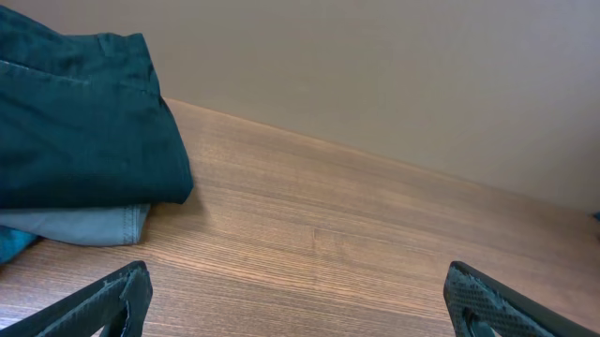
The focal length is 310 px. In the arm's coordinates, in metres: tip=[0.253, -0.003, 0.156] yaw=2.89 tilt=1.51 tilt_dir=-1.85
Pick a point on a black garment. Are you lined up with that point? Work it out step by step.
Black garment: pixel (92, 151)
Going straight down, the gripper lands: below the image
Gap right in the image ≈ -0.157 m
Gap up in the image ≈ 0.163 m
Image right, in the arm's axes = (cos(yaw), sin(yaw)) = (cos(2.89), sin(2.89)) = (-0.969, 0.249)
Image up, in the arm's axes = (-sin(yaw), cos(yaw)) = (-0.249, -0.969)
Move = gap right × image right + gap up × image up = -0.157 × (-0.969, 0.249) + 0.163 × (-0.249, -0.969) = (0.112, -0.197) m
New position = tip + move = (0.253, -0.003) + (0.112, -0.197) = (0.365, -0.200) m
Length of the move = √(0.112² + (-0.197)²) = 0.227 m
Lined up (within 0.02 m)? 0.227 ≥ 0.02, so no
